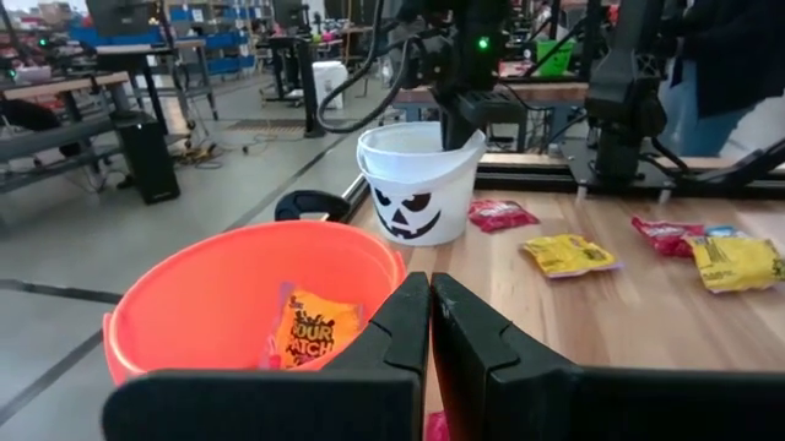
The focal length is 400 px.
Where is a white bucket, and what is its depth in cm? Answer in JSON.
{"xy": [418, 177], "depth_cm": 41.6}
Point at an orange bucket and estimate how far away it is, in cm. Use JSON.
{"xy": [191, 319], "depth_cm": 24.4}
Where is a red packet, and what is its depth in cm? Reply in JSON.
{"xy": [666, 234], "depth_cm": 43.1}
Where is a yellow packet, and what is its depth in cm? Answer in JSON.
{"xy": [737, 261], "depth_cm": 36.8}
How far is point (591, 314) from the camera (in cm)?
34.9
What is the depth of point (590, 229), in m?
0.482
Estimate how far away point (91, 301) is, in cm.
184.0
